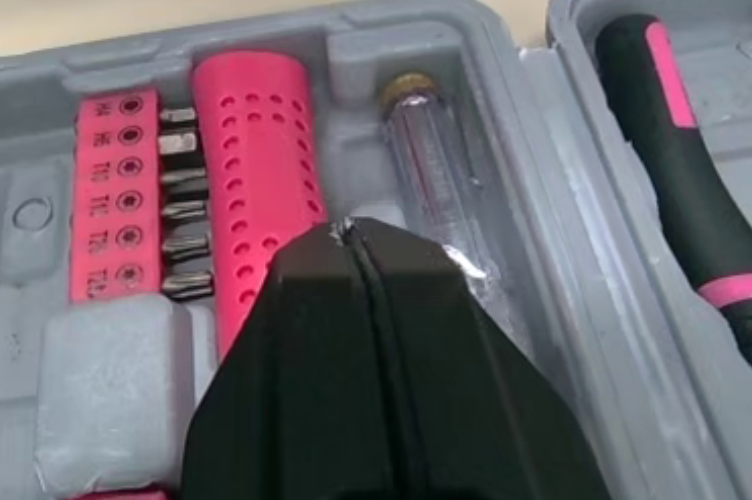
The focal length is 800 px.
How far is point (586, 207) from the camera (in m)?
0.136
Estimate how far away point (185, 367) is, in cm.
12.9
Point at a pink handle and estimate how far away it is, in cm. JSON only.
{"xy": [252, 94], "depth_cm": 15.3}
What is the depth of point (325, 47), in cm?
16.5
